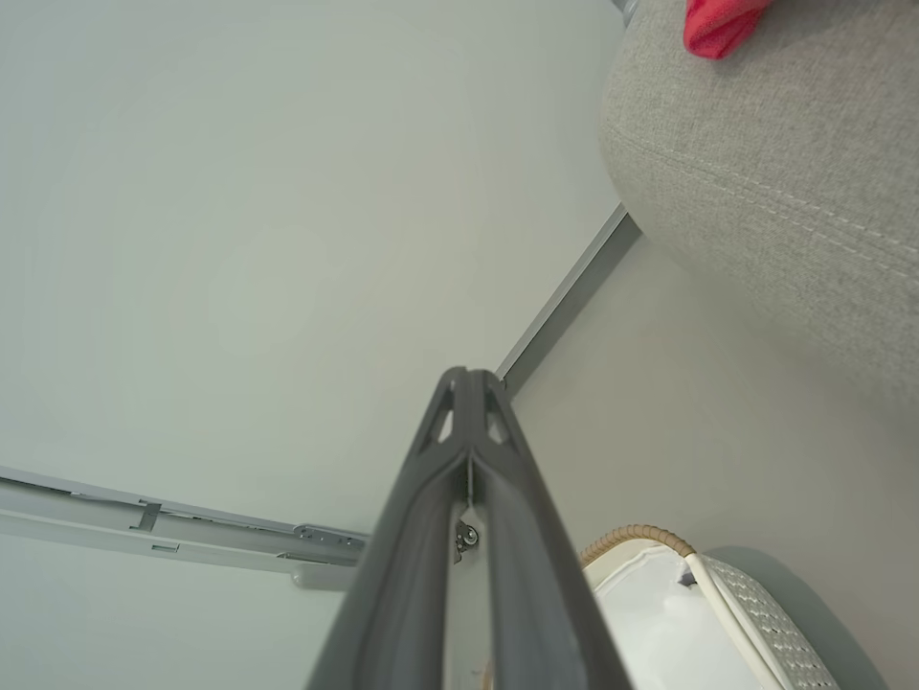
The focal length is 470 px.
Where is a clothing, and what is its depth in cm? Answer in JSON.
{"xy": [717, 28], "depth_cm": 19.7}
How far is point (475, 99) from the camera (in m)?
0.55
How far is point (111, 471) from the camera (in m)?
0.72
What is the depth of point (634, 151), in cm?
29.3
